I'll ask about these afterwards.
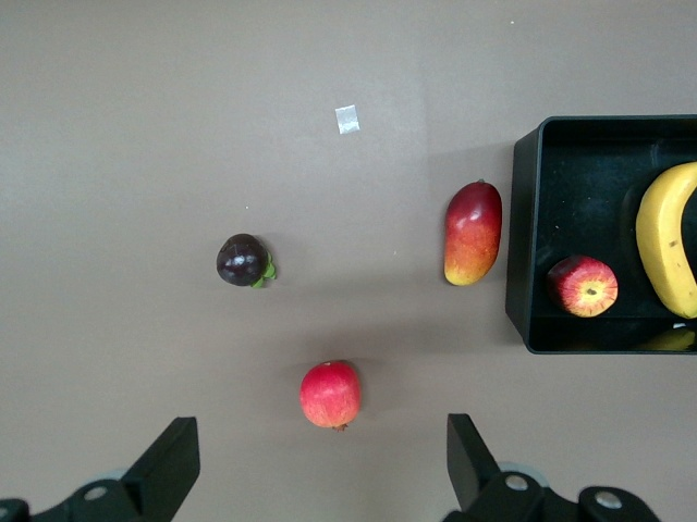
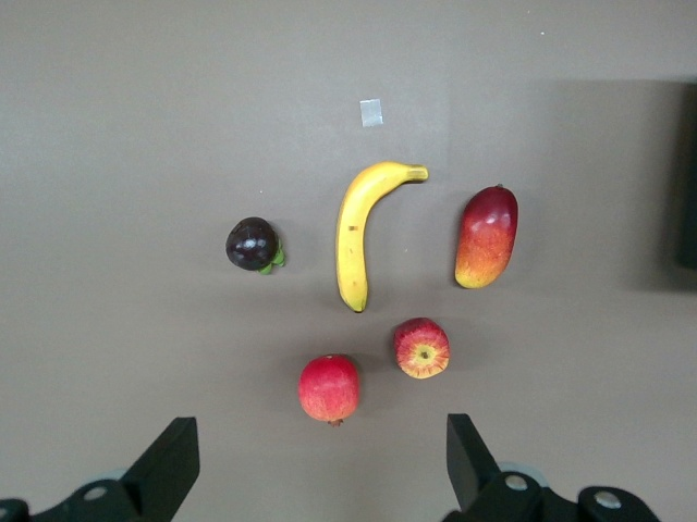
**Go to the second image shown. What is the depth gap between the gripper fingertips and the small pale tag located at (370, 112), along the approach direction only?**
roughly 35.5 cm

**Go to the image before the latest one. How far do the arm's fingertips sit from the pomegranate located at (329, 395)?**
roughly 34.3 cm

